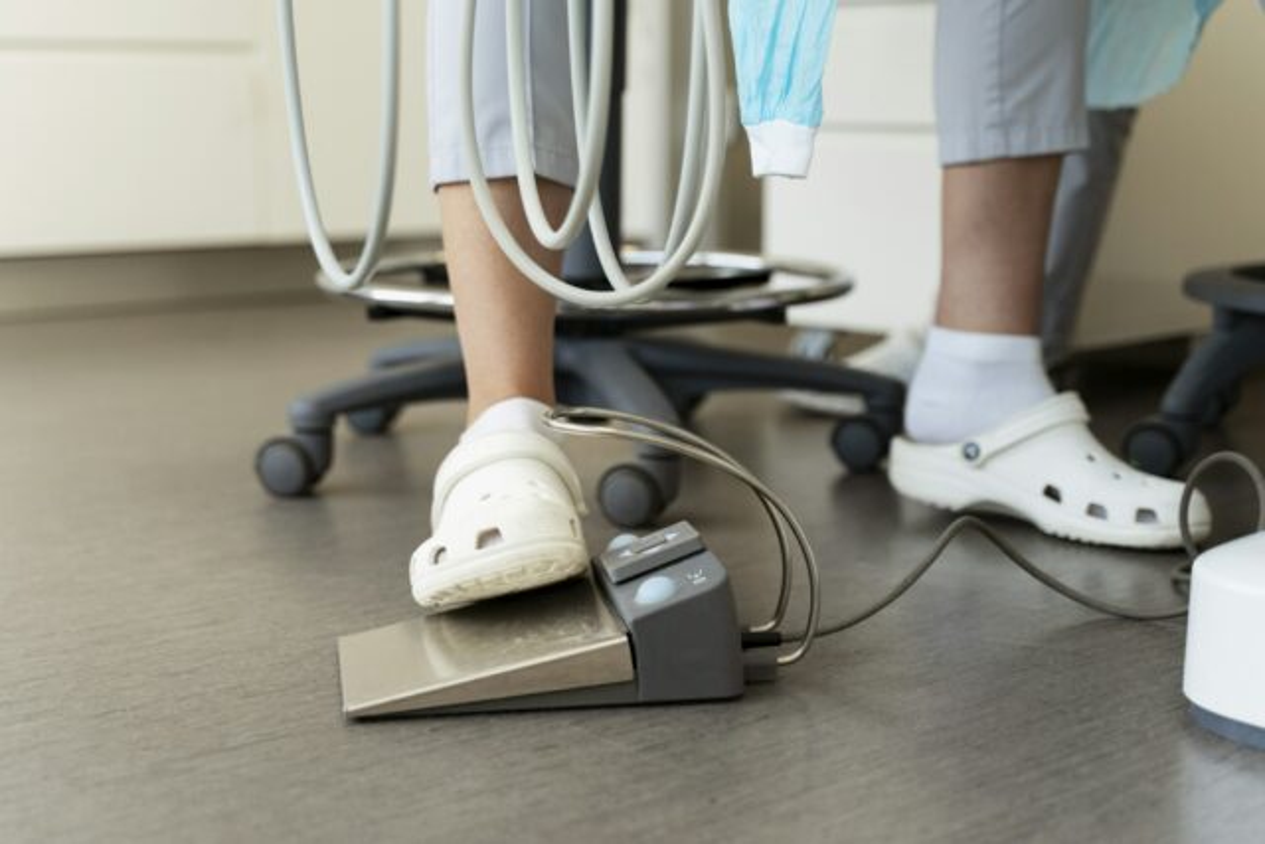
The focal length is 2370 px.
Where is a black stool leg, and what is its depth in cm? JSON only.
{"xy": [781, 374], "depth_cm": 205.7}
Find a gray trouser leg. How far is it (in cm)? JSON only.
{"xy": [1082, 224], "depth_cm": 217.7}
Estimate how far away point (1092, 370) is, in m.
2.561
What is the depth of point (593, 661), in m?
1.420
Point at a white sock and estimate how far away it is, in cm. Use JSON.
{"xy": [973, 384], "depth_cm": 180.4}
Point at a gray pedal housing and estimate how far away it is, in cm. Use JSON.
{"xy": [564, 641], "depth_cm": 143.2}
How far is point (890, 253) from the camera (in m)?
2.539
